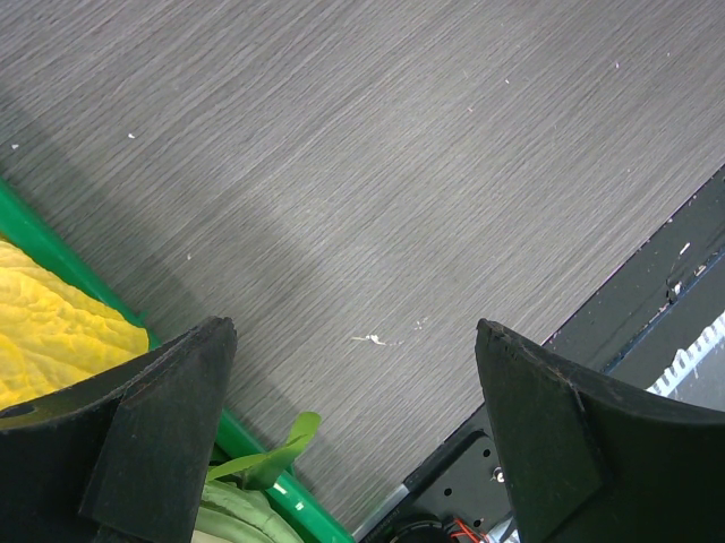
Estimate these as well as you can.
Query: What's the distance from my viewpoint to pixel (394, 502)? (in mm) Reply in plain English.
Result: The estimated depth of pixel (394, 502) from the camera is 322 millimetres.
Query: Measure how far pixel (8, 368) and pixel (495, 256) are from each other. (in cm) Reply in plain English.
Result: Pixel (8, 368) and pixel (495, 256) are 27.7 centimetres apart.
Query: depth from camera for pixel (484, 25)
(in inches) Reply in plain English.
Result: Pixel (484, 25) has a depth from the camera of 11.5 inches.
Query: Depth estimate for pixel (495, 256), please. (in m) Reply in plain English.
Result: From the viewpoint of this photo, pixel (495, 256) is 0.319 metres away.
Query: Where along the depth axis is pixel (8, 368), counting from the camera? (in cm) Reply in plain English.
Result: Pixel (8, 368) has a depth from the camera of 14.8 centimetres.
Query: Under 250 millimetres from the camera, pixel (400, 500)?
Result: No
